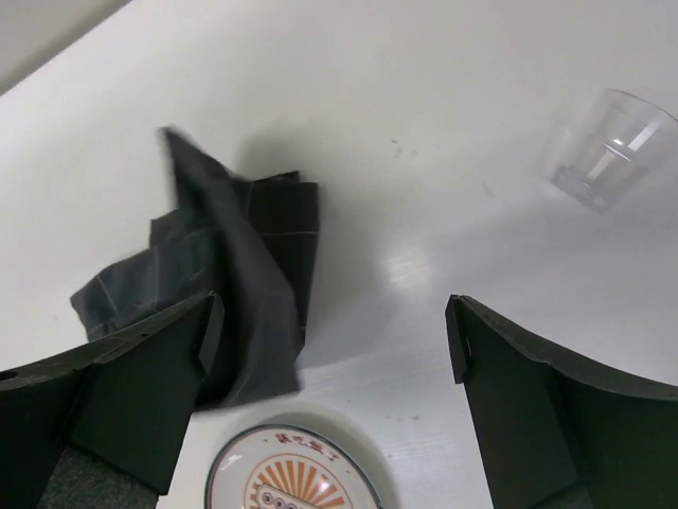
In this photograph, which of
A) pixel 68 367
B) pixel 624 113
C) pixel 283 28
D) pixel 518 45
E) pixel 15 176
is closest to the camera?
pixel 68 367

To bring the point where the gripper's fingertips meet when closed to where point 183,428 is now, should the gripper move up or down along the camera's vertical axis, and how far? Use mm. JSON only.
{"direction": "down", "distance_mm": 35}

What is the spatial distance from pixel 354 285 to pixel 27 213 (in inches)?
17.94

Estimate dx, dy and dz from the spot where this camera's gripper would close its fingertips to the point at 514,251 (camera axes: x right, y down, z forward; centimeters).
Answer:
(14.6, -1.9, 20.1)

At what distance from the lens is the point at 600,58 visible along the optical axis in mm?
326

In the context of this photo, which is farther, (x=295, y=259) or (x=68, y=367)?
(x=295, y=259)

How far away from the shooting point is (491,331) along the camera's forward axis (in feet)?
0.360

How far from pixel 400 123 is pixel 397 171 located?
44 millimetres

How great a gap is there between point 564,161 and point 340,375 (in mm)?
274

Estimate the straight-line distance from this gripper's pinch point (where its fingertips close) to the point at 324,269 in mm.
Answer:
254

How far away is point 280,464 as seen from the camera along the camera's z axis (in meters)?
0.423

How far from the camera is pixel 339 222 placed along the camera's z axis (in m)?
0.398

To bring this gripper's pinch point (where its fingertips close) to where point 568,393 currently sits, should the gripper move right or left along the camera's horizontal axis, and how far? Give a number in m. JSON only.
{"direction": "right", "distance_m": 0.044}

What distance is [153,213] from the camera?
1.529 ft

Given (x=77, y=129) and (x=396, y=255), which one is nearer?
(x=396, y=255)

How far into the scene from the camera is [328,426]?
16.02 inches

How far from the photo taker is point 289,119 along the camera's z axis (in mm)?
413

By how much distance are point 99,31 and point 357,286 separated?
1.434 feet

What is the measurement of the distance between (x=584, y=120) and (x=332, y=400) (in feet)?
1.091

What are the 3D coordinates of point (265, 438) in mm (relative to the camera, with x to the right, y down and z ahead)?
(-86, 194, 429)

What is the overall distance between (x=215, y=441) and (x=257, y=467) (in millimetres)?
56

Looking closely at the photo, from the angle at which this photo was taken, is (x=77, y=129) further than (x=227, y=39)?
Yes

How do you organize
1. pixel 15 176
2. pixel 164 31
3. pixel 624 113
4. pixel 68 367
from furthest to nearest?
pixel 15 176
pixel 164 31
pixel 624 113
pixel 68 367

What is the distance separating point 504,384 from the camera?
0.330ft

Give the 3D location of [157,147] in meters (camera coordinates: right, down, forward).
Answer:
(-0.216, -0.117, 0.467)

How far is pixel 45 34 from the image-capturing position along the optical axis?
1.606 feet

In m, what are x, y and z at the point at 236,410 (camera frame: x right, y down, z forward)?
(-0.119, 0.169, 0.440)
